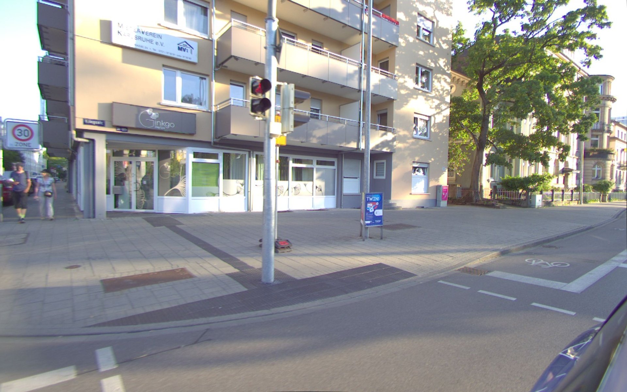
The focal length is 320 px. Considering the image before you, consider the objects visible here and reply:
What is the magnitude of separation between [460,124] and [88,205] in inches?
909

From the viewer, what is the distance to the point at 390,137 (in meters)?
17.2

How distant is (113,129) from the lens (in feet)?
36.1

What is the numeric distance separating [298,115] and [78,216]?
10170 millimetres

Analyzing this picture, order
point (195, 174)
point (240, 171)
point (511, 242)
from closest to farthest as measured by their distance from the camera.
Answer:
point (511, 242)
point (195, 174)
point (240, 171)

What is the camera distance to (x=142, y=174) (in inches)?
512

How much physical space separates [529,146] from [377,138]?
11895 millimetres

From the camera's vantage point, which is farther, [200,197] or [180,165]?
[180,165]

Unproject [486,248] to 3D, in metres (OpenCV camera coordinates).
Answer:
(4.24, 1.30, 7.76)

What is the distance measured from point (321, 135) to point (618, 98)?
52586mm

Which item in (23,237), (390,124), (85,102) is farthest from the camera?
(390,124)

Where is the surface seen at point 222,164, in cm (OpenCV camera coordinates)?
(-369, -114, 1385)

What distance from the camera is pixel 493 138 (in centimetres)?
2379

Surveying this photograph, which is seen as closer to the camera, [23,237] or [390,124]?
[23,237]

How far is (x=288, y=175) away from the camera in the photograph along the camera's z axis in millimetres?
15544

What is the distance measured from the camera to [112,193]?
13237mm

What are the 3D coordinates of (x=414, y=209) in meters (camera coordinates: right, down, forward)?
(5.45, 0.87, 16.71)

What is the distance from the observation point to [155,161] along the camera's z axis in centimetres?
1293

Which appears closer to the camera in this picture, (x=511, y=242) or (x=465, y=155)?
(x=511, y=242)

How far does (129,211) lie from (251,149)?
540cm

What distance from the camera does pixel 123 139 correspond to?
11.4 m

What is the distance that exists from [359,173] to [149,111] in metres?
11.0

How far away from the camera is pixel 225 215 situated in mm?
12243
